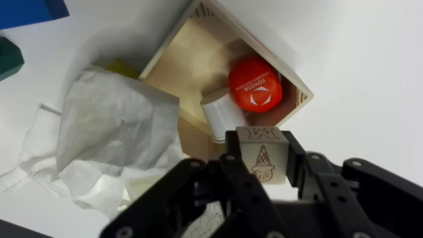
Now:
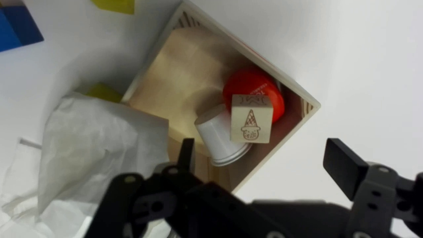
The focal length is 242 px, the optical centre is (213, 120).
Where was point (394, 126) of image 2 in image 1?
[381, 120]
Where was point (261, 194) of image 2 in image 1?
hidden
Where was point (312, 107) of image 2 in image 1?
[305, 97]
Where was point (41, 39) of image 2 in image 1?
[67, 14]
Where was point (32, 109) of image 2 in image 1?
[54, 79]
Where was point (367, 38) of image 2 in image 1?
[364, 37]
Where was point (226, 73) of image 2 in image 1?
[232, 60]
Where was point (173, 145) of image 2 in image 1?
[179, 121]
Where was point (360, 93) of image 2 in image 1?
[353, 88]
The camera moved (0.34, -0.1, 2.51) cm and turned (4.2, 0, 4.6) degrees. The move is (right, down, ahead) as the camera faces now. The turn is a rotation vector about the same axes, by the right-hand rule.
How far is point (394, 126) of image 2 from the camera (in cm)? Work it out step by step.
Same point in image 1: (381, 120)
Lens distortion: small
With the camera's turn undone = (381, 120) rotated by (-4.2, 0, -4.6) degrees = (381, 124)
Parallax in x = 381 − 394 = -13 px
Pixels from centre = 381 − 213 = 168 px
Depth = (focal length × move right − pixels from centre × move ahead) / parallax = (242 × 0.34 − 168 × 2.51) / (-13) = (82.28 − 421.68) / (-13) = -339.4 / (-13) = 26.1 cm
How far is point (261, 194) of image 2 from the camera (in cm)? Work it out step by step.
Same point in image 1: hidden, so can't triangulate
Depth ≈ 31.3 cm
